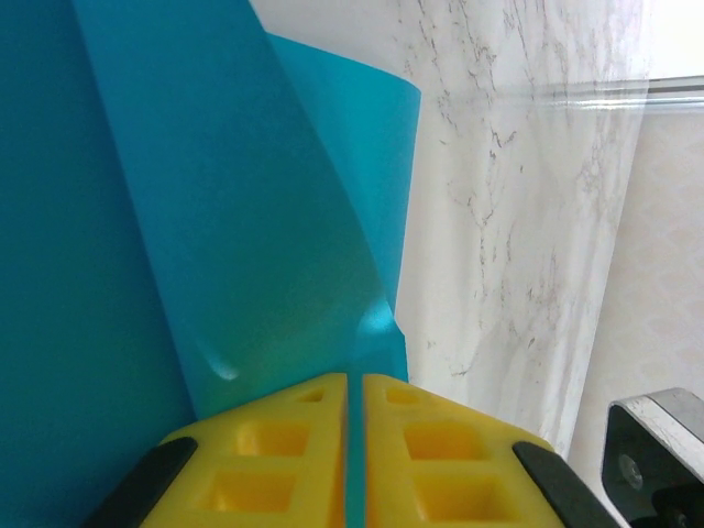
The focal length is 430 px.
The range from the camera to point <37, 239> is 4.9 cm.
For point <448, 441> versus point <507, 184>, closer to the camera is point <448, 441>.
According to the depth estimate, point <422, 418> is 7.0 cm from the camera.
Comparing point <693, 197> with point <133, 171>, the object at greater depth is point <693, 197>.
